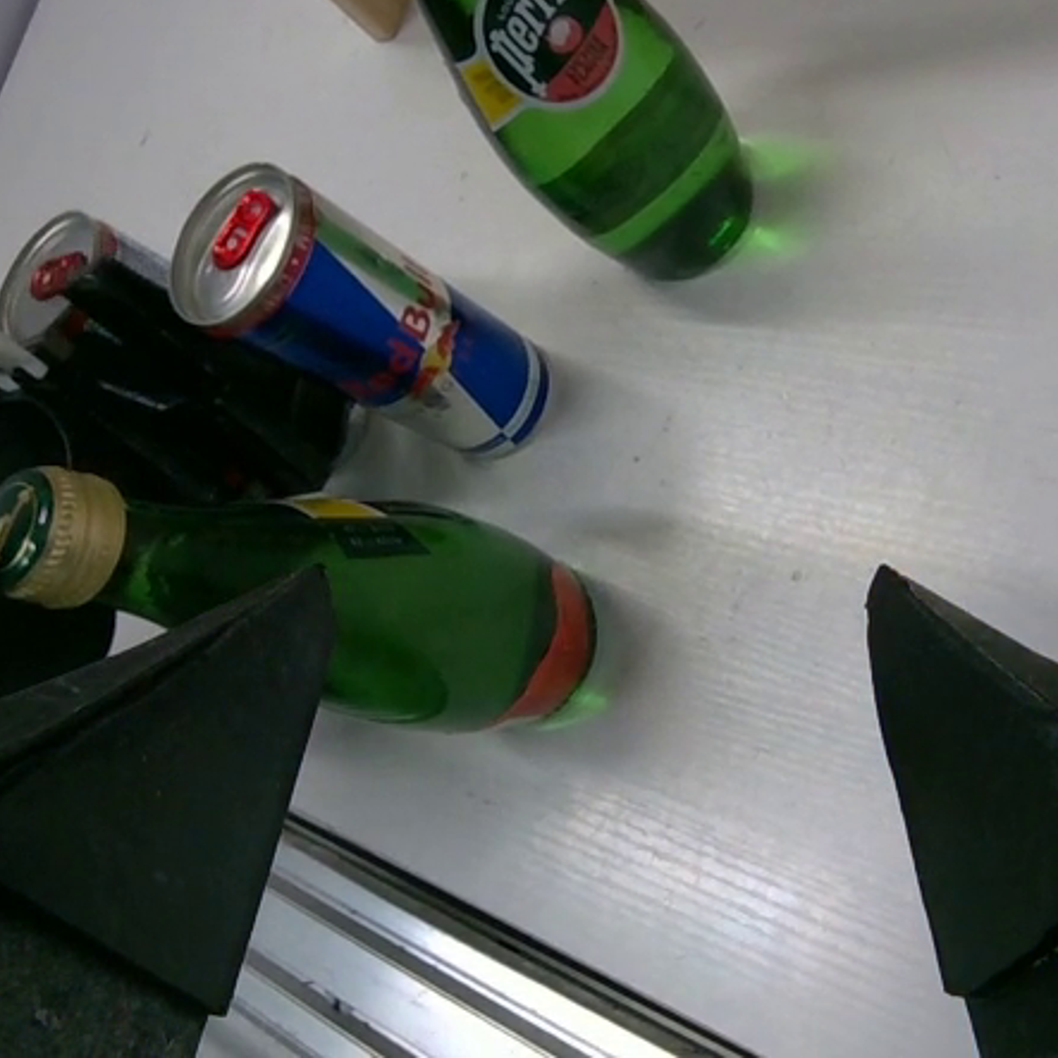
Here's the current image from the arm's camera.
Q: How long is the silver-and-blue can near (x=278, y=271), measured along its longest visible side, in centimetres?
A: 13.6 centimeters
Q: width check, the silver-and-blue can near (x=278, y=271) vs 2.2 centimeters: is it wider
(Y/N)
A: Y
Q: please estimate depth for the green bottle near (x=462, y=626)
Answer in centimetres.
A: 25.8 centimeters
